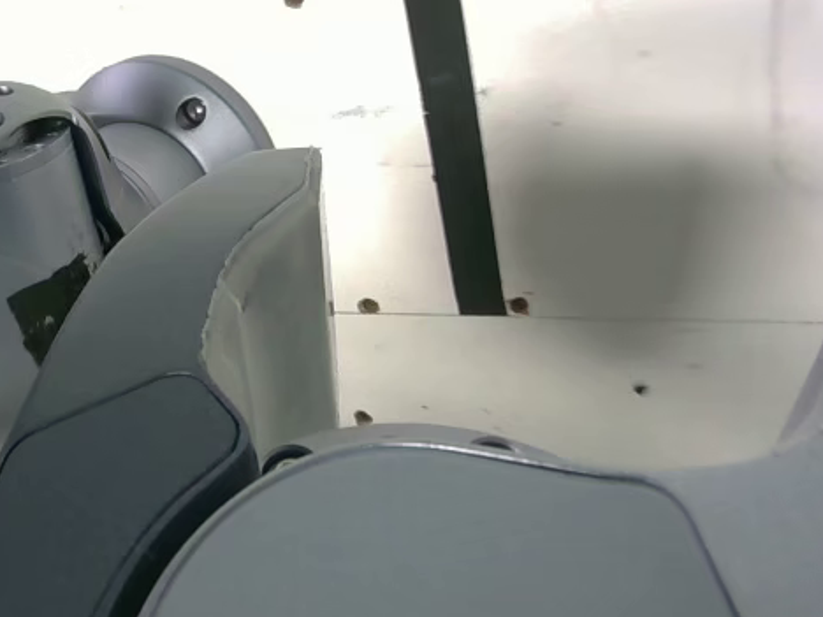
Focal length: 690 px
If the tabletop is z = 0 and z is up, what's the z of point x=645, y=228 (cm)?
0.0 centimeters
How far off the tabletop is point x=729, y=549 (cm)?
20.0 centimeters
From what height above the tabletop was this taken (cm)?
24.3 centimeters
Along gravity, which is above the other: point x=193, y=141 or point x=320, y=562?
point x=320, y=562
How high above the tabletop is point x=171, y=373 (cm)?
19.4 centimeters
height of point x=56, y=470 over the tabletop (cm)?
20.7 centimeters
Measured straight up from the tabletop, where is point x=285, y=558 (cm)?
21.0 centimeters
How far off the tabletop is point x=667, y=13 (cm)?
0.0 centimeters
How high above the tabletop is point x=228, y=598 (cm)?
21.4 centimeters
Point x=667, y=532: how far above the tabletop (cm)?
20.0 centimeters
